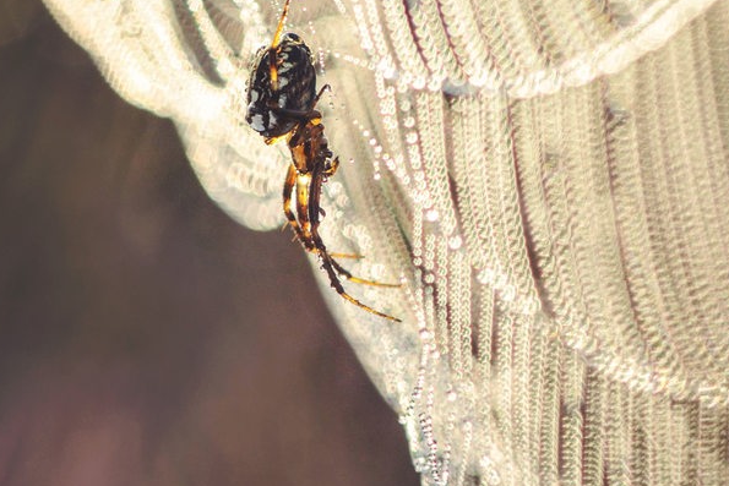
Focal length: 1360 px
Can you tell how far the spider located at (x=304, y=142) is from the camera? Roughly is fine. Around 8 centimetres.
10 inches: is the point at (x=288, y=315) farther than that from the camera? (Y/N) N.
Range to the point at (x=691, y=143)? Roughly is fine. Around 6 centimetres.
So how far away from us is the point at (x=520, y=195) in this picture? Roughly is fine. Around 8 centimetres.
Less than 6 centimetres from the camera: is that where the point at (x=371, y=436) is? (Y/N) N.
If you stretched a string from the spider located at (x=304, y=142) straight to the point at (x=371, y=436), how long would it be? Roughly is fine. Around 4 centimetres.
